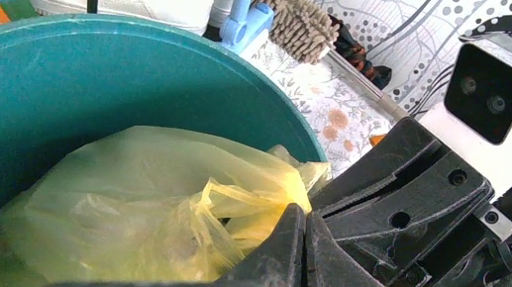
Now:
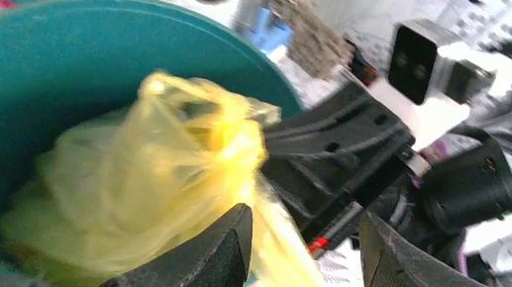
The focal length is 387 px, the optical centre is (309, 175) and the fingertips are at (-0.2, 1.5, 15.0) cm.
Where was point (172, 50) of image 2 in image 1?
[152, 74]
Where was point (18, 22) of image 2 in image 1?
out of view
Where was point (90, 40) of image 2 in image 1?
[52, 69]
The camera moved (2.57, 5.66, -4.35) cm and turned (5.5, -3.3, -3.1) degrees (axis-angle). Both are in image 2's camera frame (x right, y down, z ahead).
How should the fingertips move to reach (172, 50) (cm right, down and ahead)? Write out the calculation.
Match in image 1: (152, 74)
Lens distortion: small
Without the rotation = (152, 74) rotated by (-5.5, 3.3, 3.1) degrees = (185, 107)
Disparity in y = 107 - 50 = 57 px
Pixels from centre = 107 - 175 = -68 px
Depth = (focal length * move down - pixels from centre * move ahead) / disparity = (387 * 5.66 - (-68) * (-4.35)) / 57 = (2190.42 - 295.8) / 57 = 1894.62 / 57 = 33.2 cm
Right of the camera = (x - centre x) * depth / focal length = (172 - 309) * 33.2 / 387 = -11.8 cm
Down from the camera = (y - centre y) * depth / focal length = (50 - 175) * 33.2 / 387 = -10.7 cm
Offset = (right, down, depth) - fingertips = (-11.8, -10.7, 33.2) - (-0.2, 1.5, 15.0) = (-11.6, -12.2, 18.2) cm
Between the fingers? no
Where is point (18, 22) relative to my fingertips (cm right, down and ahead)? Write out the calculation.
Match in image 1: out of view, so can't triangulate
Estimated depth: about 26.1 cm
Right of the camera: about -19.9 cm
Down from the camera: about -10.5 cm
Offset = (right, down, depth) - fingertips = (-19.9, -10.5, 26.1) - (-0.2, 1.5, 15.0) = (-19.7, -12.0, 11.1) cm
Between the fingers? no
